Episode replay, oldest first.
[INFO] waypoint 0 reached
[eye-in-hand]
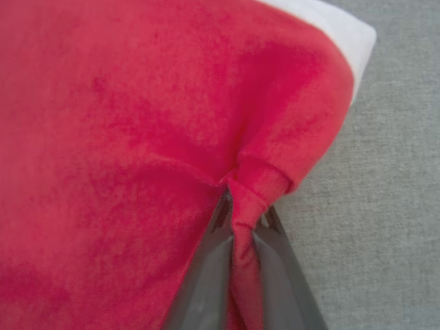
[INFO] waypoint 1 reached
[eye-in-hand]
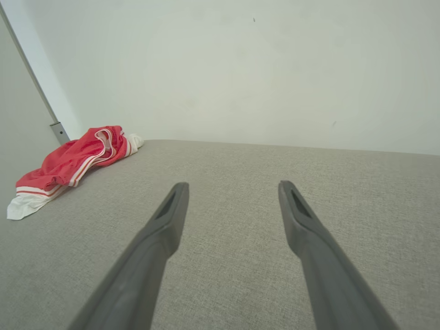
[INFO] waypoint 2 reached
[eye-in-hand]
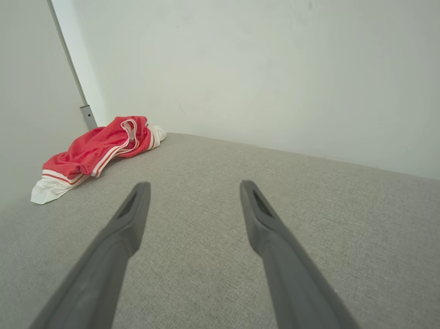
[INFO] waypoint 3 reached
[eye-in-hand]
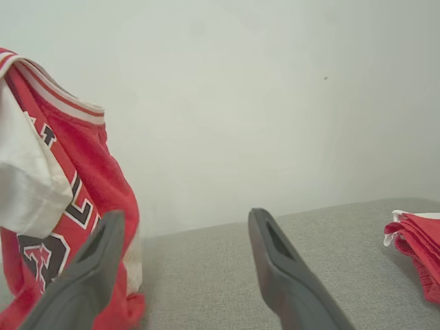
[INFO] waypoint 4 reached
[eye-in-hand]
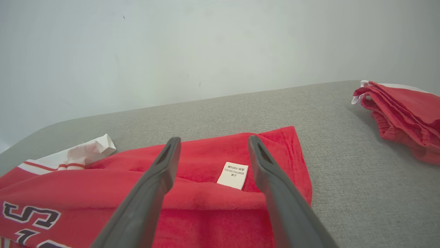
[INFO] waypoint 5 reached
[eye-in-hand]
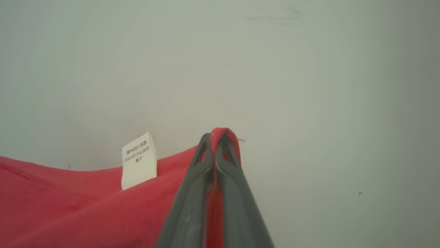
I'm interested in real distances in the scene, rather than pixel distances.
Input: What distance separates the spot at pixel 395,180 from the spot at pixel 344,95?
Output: roughly 164 millimetres
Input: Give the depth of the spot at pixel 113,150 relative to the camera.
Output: roughly 400 millimetres
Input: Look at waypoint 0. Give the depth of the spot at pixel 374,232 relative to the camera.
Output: roughly 98 millimetres
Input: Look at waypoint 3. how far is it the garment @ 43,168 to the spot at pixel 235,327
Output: roughly 214 millimetres
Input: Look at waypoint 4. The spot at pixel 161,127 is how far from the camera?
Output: roughly 332 millimetres
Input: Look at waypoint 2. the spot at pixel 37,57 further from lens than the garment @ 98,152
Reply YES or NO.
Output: YES
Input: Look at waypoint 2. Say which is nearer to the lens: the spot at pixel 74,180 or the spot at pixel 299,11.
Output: the spot at pixel 74,180
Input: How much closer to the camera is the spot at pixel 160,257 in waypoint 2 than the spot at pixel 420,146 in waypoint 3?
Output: 428 millimetres
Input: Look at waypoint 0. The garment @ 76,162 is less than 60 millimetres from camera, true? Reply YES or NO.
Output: NO
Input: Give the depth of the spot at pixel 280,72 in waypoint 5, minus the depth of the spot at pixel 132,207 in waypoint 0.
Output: 223 millimetres
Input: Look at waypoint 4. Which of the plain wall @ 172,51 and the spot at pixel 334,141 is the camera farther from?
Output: the plain wall @ 172,51
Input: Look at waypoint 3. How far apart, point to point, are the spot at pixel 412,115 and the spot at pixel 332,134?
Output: roughly 153 millimetres
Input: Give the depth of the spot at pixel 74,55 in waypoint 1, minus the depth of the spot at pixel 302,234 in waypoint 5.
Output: 592 millimetres
